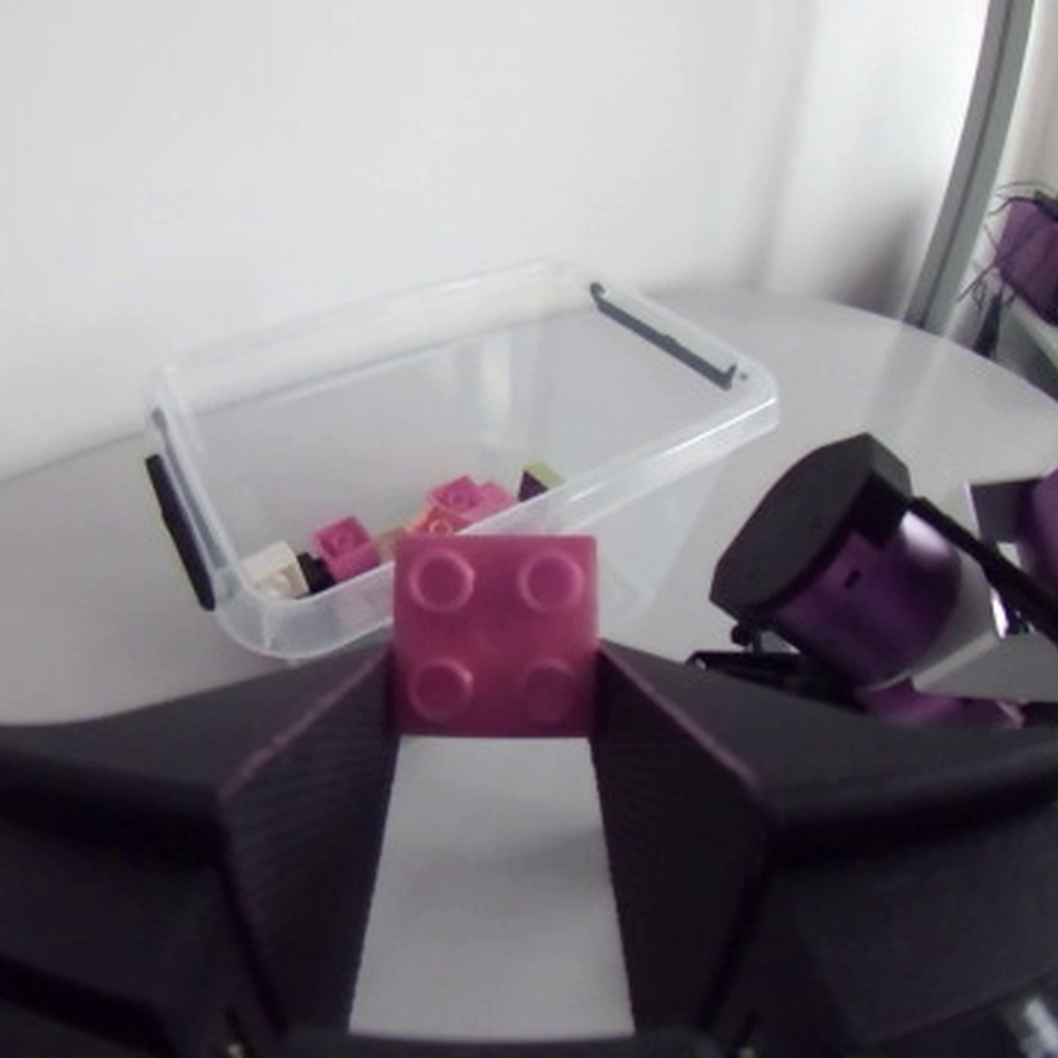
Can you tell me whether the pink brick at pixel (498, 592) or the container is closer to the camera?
pink brick
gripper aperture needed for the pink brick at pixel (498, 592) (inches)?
1.2
